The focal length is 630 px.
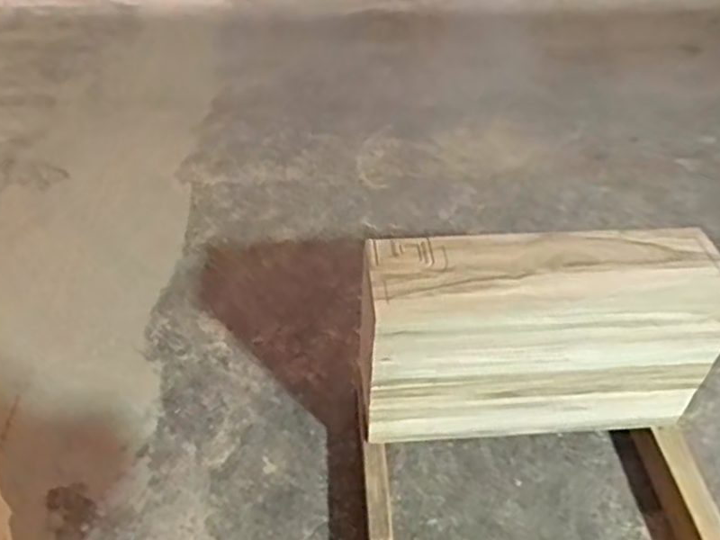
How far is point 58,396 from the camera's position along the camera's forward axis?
156.2cm

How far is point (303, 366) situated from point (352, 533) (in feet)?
1.49

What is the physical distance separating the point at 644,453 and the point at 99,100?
235.1 cm

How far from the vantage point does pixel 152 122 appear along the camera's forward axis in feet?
8.10

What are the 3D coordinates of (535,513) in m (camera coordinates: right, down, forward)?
(0.376, 0.521, 1.351)

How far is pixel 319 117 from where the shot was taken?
90.88 inches

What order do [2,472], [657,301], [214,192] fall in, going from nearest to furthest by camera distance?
[657,301], [2,472], [214,192]

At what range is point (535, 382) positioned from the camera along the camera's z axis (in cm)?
125.7

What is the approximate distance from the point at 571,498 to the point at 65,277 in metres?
1.48

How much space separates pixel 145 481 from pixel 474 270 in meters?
0.88

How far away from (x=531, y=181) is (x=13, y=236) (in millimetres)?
1666

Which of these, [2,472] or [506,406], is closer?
[506,406]

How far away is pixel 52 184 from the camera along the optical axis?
2248 mm

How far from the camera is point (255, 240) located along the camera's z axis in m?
1.95

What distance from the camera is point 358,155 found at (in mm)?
2173

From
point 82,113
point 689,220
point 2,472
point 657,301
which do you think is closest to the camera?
point 657,301

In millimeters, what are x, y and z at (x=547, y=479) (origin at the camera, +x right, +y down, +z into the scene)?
(416, 465, 1402)

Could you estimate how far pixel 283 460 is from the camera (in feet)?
4.78

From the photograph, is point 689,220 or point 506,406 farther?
point 689,220

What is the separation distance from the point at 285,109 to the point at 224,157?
36.5cm

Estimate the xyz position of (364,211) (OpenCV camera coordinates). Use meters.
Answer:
(0.013, -0.190, 2.032)

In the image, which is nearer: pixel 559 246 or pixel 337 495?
pixel 559 246

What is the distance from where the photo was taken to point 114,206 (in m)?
2.11
